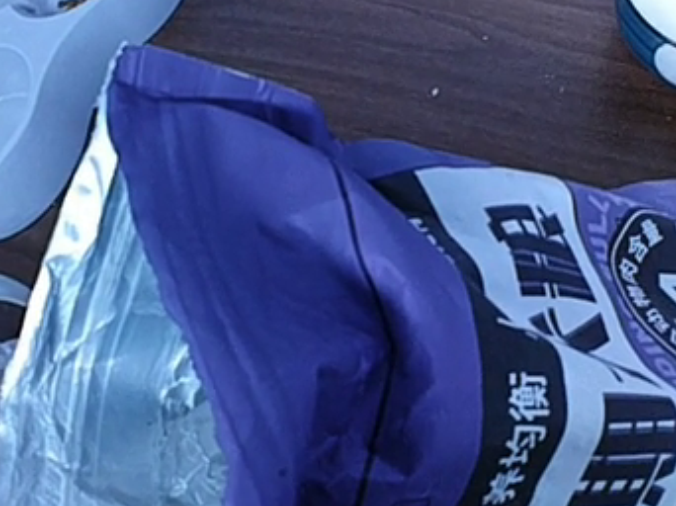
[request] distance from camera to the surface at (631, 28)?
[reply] 34.7 centimetres
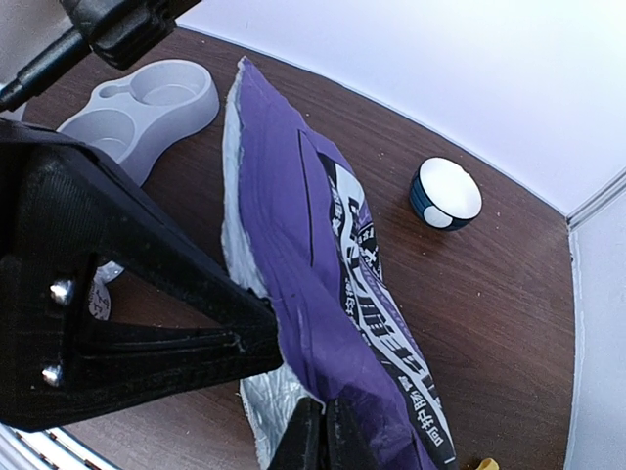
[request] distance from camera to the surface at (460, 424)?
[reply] 34.1 centimetres
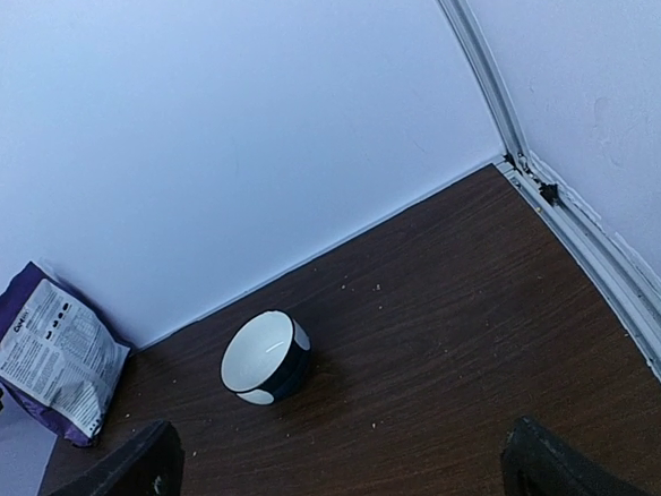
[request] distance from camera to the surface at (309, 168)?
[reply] 56.2 centimetres
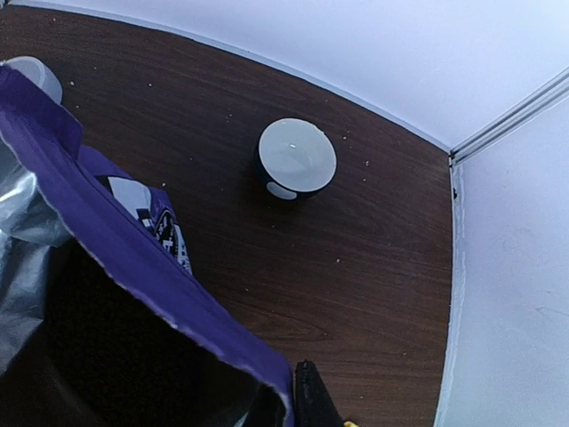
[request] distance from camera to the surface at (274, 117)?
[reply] 47.8 centimetres
